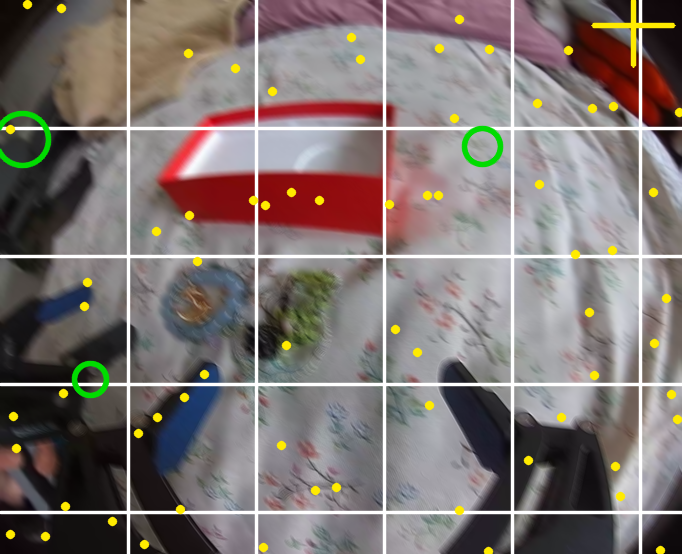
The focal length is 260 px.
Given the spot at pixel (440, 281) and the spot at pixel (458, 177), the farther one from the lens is the spot at pixel (458, 177).
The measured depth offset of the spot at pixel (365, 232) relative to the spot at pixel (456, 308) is 3.3 centimeters.
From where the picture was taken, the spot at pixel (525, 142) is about 19.4 centimeters away.
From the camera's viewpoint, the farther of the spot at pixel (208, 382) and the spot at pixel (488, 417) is the spot at pixel (208, 382).
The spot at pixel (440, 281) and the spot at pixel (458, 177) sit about 10.3 centimeters from each other.
